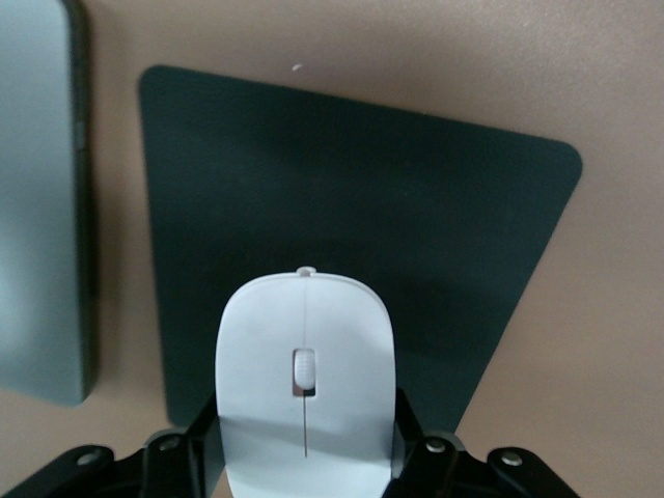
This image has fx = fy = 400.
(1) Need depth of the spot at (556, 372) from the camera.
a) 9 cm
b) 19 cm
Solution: b) 19 cm
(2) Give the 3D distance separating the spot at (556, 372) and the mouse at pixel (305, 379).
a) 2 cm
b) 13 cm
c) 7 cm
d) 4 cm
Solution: b) 13 cm
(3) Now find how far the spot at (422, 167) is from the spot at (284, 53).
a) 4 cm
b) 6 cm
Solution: b) 6 cm
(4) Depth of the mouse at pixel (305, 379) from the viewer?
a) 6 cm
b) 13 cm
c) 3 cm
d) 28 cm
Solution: b) 13 cm
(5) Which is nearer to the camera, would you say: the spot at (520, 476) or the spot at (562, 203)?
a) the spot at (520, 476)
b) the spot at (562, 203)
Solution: a) the spot at (520, 476)
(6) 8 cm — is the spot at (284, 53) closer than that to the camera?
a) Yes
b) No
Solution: b) No
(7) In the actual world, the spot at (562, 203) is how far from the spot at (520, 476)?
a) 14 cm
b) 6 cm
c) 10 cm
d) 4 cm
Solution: c) 10 cm
